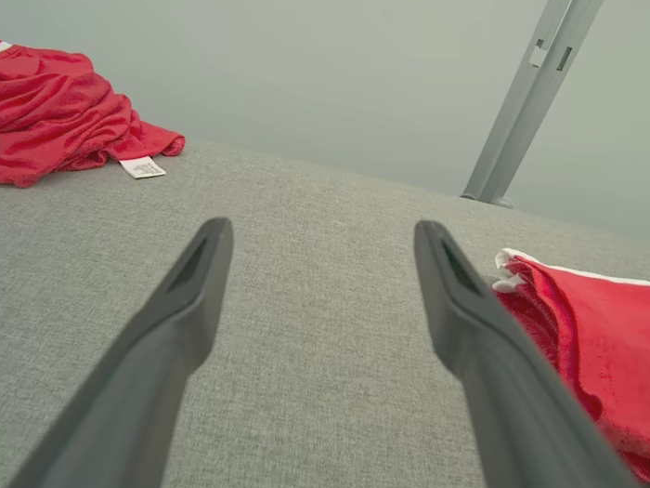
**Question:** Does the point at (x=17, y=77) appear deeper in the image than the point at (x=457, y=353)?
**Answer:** Yes

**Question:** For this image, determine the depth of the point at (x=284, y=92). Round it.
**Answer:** 0.70 m

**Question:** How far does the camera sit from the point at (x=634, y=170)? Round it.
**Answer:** 0.76 m

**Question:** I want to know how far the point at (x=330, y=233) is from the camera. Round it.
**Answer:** 0.34 m

